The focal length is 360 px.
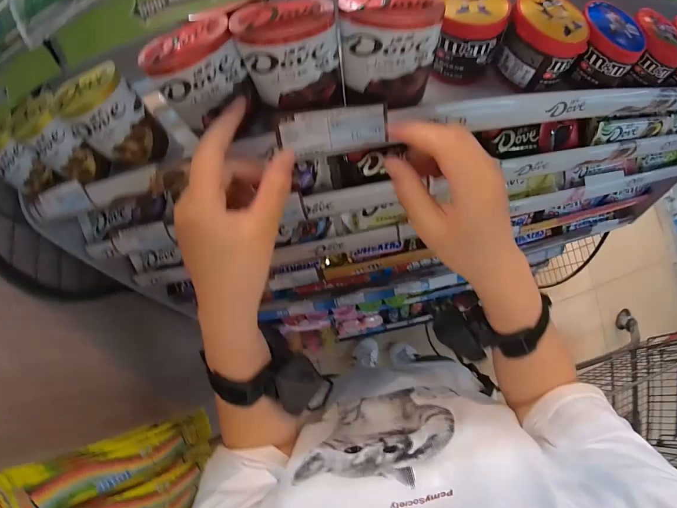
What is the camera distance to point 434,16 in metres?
0.161

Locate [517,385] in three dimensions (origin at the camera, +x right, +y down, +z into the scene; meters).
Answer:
(0.176, 0.141, 0.320)

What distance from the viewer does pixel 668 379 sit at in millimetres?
752

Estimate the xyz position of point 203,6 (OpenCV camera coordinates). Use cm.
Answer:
(-8.0, -12.9, 15.3)

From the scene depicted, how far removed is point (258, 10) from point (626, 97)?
316mm

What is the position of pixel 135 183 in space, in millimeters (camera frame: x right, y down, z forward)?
(-163, -50, 252)

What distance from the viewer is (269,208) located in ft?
0.693

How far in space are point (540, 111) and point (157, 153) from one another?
304 millimetres

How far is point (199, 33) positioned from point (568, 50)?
248 millimetres

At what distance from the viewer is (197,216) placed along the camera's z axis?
0.661ft

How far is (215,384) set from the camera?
0.275m

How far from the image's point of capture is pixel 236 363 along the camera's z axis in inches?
10.03

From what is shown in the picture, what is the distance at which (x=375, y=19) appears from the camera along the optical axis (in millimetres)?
164

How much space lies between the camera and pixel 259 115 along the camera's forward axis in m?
0.259

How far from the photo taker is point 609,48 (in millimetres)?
189

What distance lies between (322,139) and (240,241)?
0.094 metres
